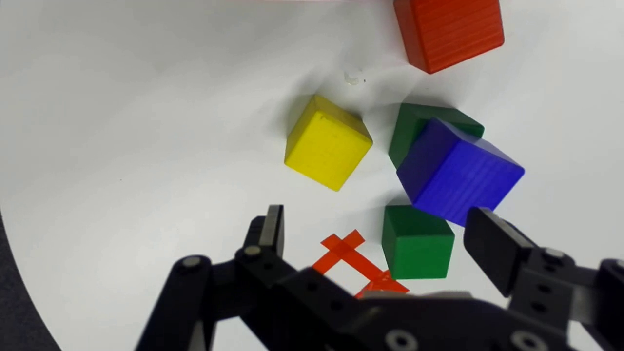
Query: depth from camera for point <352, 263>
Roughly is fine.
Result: About 358 millimetres.
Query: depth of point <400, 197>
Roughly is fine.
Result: About 321 millimetres.
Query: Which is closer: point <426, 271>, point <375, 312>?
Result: Point <375, 312>.
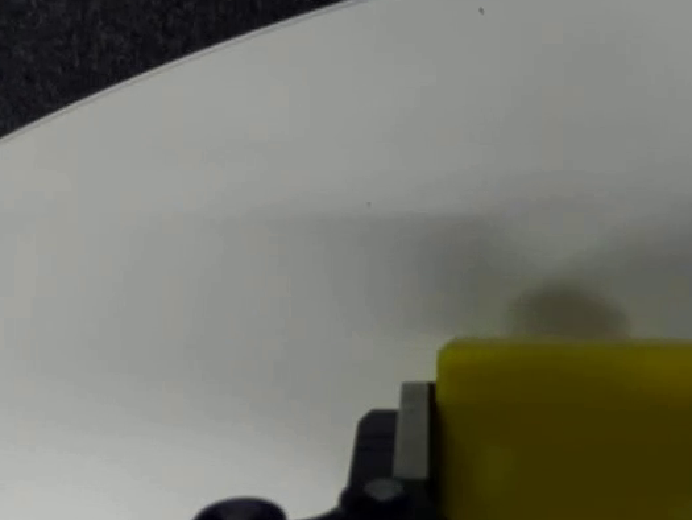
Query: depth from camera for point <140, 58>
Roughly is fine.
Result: About 1019 millimetres.
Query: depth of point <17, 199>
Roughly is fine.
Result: About 236 millimetres.
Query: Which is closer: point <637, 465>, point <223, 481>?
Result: Point <637, 465>.
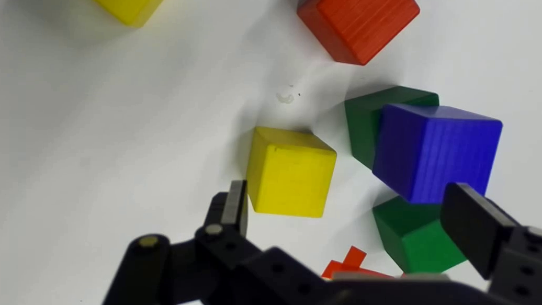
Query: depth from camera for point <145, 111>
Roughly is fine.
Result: About 255 millimetres.
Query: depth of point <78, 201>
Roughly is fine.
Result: About 266 millimetres.
